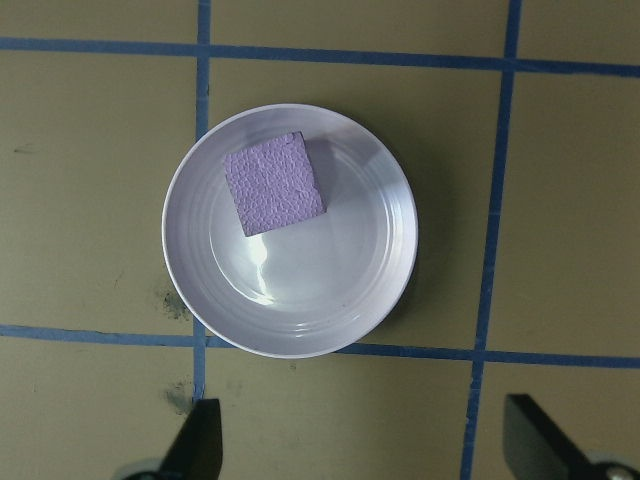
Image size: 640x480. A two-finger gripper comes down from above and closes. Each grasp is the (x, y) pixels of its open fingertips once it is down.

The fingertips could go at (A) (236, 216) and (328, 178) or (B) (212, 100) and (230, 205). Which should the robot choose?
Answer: A

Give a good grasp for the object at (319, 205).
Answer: [[227, 201], [329, 167]]

